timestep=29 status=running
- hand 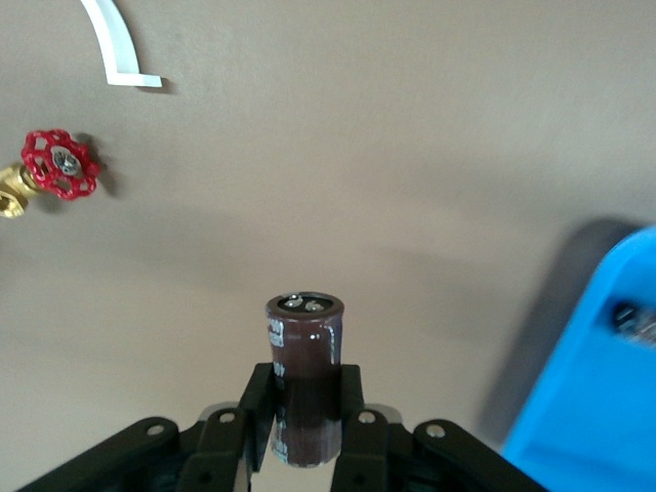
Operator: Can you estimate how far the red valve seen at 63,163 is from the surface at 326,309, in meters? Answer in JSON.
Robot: {"estimate_m": 0.236}
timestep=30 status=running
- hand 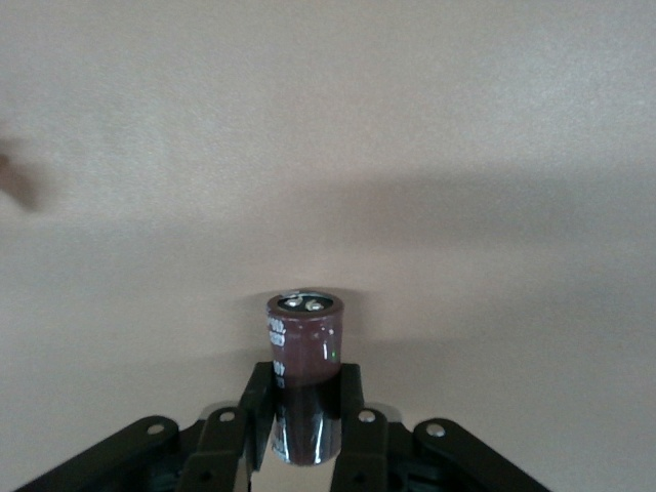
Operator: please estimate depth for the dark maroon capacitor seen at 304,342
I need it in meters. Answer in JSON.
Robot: {"estimate_m": 0.140}
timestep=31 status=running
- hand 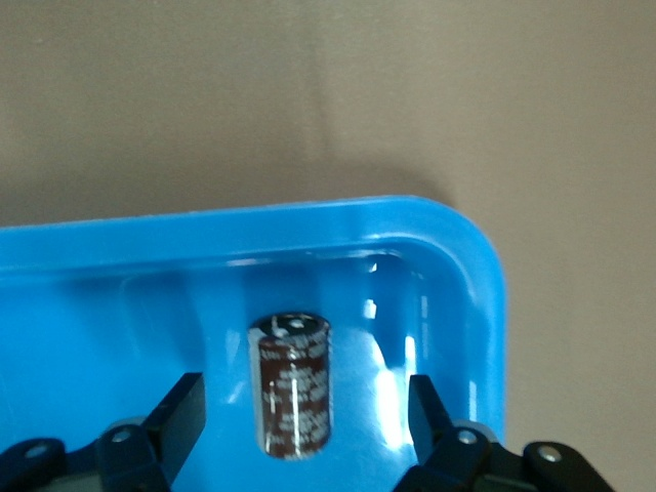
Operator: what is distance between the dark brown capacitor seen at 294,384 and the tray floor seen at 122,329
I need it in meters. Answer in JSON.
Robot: {"estimate_m": 0.077}
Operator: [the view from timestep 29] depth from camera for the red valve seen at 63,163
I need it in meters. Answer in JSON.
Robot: {"estimate_m": 0.272}
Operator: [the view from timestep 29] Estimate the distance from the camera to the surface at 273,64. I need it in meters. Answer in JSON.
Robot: {"estimate_m": 0.272}
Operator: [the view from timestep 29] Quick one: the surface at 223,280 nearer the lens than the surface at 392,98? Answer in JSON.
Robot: {"estimate": false}
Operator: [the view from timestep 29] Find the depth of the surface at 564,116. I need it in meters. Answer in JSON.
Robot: {"estimate_m": 0.270}
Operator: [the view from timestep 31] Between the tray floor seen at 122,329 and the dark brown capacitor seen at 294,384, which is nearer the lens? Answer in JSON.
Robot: {"estimate": "dark brown capacitor"}
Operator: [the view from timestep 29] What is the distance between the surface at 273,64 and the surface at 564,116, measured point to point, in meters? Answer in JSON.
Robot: {"estimate_m": 0.203}
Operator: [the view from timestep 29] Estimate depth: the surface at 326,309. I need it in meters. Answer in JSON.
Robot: {"estimate_m": 0.147}
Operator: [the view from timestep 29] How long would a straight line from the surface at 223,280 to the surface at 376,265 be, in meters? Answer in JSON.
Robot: {"estimate_m": 0.126}
